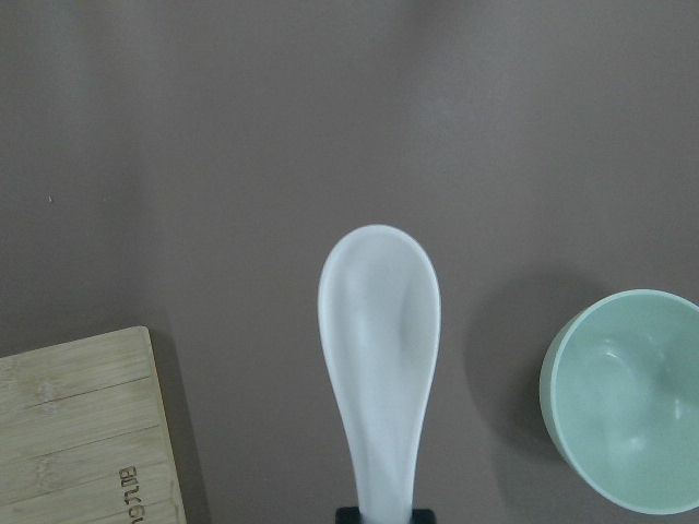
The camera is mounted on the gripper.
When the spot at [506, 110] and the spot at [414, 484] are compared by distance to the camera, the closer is the spot at [414, 484].
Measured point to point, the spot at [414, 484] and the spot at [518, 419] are 84mm apart.
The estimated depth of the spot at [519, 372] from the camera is 359mm.
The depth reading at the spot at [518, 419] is 352mm.
